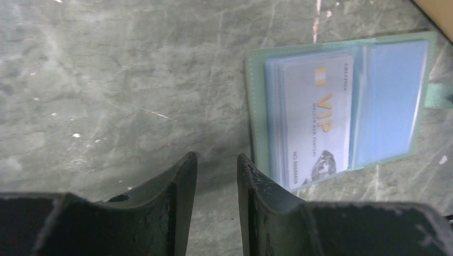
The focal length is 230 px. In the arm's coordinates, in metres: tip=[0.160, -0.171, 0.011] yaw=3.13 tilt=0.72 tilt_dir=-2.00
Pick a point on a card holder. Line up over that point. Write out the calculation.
Card holder: at (392, 58)
Where the gripper would land: (213, 152)
Gap right in the picture ~ 0.132 m
Gap up in the picture ~ 0.065 m
Picture right, in the arm's axes = (cos(yaw), sin(yaw)) = (cos(3.13), sin(3.13)) = (-1.000, 0.012)
Picture up, in the arm's axes = (-sin(yaw), cos(yaw)) = (-0.012, -1.000)
Move = gap right * picture right + gap up * picture up = 0.132 * (-1.000, 0.012) + 0.065 * (-0.012, -1.000) = (-0.133, -0.063) m
New position = tip + move = (0.160, -0.171) + (-0.133, -0.063) = (0.027, -0.234) m
Distance to move = sqrt((-0.133)**2 + (-0.063)**2) = 0.147 m
Lined up before moving (within 0.02 m)? 0.147 >= 0.02, so no
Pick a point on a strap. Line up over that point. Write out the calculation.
Strap: at (439, 92)
Where the gripper would land: (213, 152)
Gap right in the picture ~ 0.208 m
Gap up in the picture ~ 0.037 m
Picture right, in the arm's axes = (cos(yaw), sin(yaw)) = (cos(3.13), sin(3.13)) = (-1.000, 0.012)
Picture up, in the arm's axes = (-sin(yaw), cos(yaw)) = (-0.012, -1.000)
Move = gap right * picture right + gap up * picture up = 0.208 * (-1.000, 0.012) + 0.037 * (-0.012, -1.000) = (-0.208, -0.035) m
New position = tip + move = (0.160, -0.171) + (-0.208, -0.035) = (-0.048, -0.206) m
Distance to move = sqrt((-0.208)**2 + (-0.035)**2) = 0.211 m
Lined up before moving (within 0.02 m)? 0.211 >= 0.02, so no
